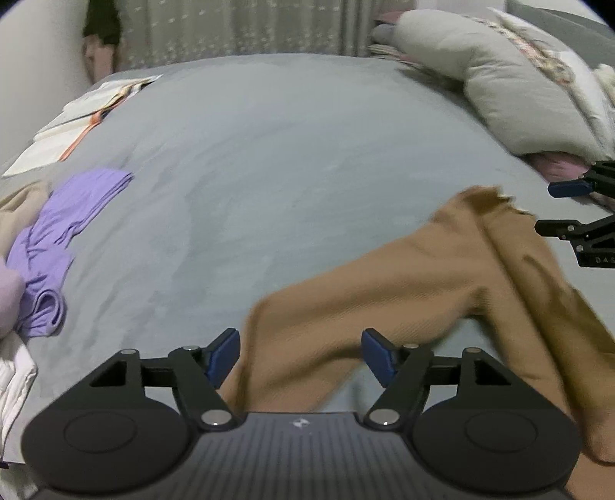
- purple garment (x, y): <65, 231>
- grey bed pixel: <268, 154>
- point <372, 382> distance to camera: 19.3 centimetres
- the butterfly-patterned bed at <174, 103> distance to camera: can't see any butterfly-patterned bed
